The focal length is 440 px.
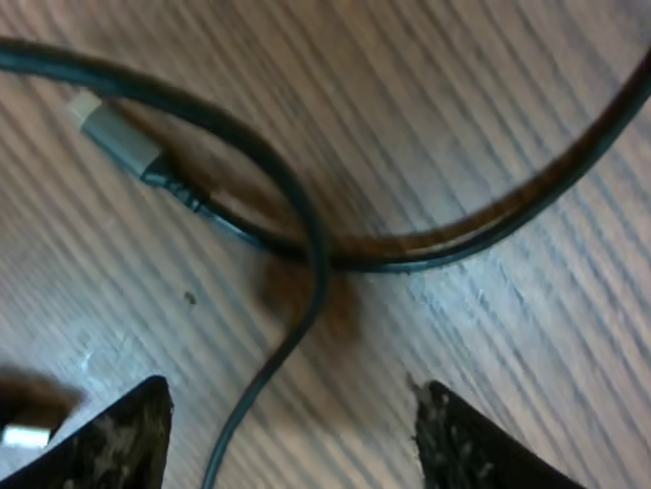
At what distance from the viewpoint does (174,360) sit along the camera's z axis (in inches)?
5.08

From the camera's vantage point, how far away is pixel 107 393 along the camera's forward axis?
130mm

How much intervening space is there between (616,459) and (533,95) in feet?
0.367

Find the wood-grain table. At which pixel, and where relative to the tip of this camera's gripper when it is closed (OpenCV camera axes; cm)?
(568, 326), offset (7.7, -1.0, 3.6)

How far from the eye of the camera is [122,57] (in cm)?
11.4

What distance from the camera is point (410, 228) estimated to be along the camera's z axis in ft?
0.407

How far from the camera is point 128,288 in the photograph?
0.410 ft

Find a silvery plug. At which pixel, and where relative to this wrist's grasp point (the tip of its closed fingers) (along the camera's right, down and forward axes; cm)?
(114, 136), offset (-4.8, -6.2, 1.7)

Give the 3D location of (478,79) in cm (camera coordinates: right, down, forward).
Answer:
(4.0, -4.3, 11.8)

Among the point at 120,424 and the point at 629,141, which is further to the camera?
the point at 629,141

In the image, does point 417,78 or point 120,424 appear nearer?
point 120,424

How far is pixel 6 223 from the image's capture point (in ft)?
0.396

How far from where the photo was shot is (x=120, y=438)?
0.068 meters

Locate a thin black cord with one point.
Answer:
[257, 387]

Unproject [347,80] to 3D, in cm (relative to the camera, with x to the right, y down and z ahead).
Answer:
(0.6, -4.3, 11.7)

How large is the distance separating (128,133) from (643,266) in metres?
0.146

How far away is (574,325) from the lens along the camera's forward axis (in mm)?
131

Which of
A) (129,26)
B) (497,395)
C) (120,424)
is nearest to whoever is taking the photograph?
(120,424)

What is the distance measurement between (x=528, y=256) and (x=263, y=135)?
8.1cm

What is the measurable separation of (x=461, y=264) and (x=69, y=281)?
113 millimetres
